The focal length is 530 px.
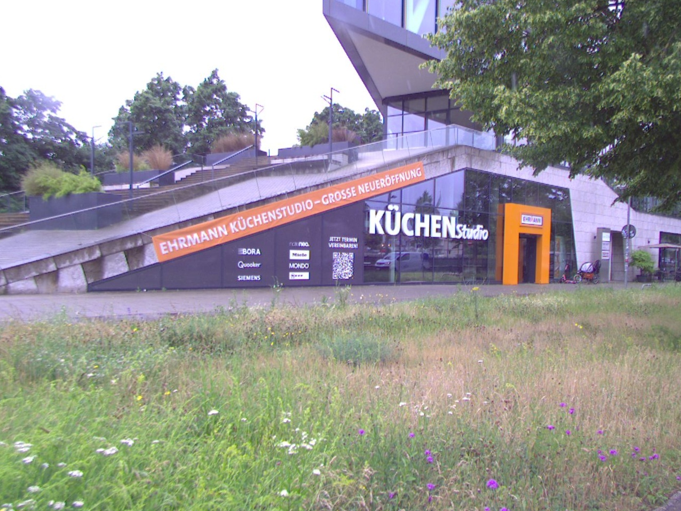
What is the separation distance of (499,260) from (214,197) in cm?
1478

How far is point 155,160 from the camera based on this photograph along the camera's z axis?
25437mm

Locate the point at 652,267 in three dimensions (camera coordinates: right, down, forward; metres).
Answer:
(21.49, 0.79, 35.83)

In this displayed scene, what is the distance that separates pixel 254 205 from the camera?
18.4m

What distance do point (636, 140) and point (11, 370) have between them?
905 centimetres

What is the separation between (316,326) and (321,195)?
12.3 metres

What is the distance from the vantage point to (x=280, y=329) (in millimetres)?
7760

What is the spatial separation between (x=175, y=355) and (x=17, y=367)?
1.47 m

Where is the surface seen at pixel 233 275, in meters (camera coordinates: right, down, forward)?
(-3.62, 0.67, 18.04)

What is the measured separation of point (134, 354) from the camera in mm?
5310

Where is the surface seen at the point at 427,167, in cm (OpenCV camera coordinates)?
(381, -372, 2329)

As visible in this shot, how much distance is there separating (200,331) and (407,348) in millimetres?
2711

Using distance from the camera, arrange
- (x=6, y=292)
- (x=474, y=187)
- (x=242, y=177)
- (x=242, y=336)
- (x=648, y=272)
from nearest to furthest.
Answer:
(x=242, y=336)
(x=6, y=292)
(x=242, y=177)
(x=648, y=272)
(x=474, y=187)

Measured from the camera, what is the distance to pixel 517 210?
26875 millimetres

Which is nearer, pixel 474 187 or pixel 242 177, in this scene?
pixel 242 177

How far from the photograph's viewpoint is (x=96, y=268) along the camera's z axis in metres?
15.6

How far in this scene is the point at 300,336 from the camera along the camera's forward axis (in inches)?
302

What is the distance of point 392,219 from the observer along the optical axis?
2225 centimetres

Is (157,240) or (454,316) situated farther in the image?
(157,240)

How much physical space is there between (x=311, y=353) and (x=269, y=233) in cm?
1296

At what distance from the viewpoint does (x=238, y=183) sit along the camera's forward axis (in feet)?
75.9

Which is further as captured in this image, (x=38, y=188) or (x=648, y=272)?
(x=648, y=272)

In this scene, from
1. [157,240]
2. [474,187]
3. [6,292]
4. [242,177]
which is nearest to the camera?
[6,292]
